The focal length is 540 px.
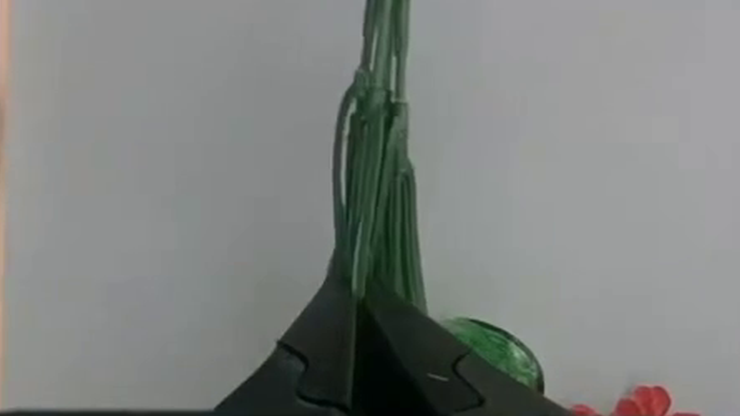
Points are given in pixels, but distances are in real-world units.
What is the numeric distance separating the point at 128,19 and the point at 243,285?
0.167 m

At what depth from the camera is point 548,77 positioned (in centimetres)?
29.1

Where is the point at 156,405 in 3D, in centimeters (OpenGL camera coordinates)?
(-10.7, -9.9, -25.7)

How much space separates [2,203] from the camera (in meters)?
0.271

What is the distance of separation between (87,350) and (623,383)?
26.3cm

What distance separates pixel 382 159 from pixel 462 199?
0.581ft

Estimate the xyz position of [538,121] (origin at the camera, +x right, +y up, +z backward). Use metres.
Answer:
(0.085, 0.045, -0.287)

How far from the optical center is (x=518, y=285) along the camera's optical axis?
0.272m

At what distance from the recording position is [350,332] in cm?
7.9

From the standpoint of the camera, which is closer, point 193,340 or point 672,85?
point 193,340

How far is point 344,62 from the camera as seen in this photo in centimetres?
29.0

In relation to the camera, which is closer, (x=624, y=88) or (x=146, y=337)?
(x=146, y=337)

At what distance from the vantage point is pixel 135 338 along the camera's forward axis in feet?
0.858

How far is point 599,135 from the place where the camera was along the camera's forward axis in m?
0.286

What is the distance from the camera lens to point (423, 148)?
283mm

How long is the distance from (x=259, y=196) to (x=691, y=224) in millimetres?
214

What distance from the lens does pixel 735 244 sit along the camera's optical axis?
0.279 meters

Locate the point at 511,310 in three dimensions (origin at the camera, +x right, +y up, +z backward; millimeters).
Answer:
(68, -50, -270)

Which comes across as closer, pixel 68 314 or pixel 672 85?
pixel 68 314

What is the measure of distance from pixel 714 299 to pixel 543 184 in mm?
95

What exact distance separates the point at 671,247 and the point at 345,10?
205mm
